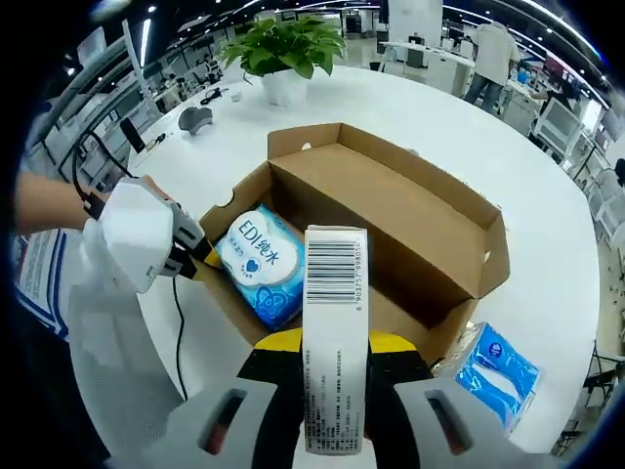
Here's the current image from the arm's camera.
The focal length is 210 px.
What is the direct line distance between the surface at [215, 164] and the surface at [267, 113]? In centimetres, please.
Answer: 24.9
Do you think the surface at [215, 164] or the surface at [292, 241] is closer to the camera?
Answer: surface at [292, 241]
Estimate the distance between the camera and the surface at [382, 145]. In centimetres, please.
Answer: 29.1
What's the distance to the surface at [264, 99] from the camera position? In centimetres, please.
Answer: 61.6
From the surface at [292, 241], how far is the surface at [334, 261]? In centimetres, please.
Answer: 13.8
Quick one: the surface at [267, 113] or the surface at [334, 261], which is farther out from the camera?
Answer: surface at [267, 113]
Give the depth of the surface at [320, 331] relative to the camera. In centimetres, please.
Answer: 8.5
